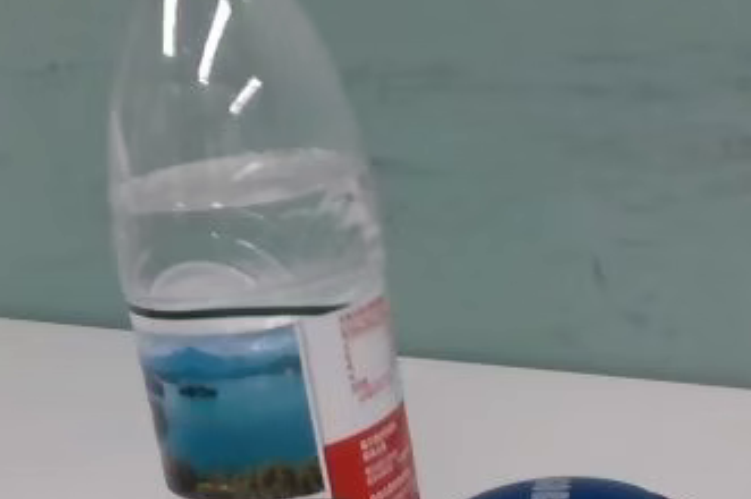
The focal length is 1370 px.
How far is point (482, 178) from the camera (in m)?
0.63
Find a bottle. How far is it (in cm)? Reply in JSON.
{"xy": [246, 209], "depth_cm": 30.4}
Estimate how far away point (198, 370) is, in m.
0.31
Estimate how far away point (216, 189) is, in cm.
30.3
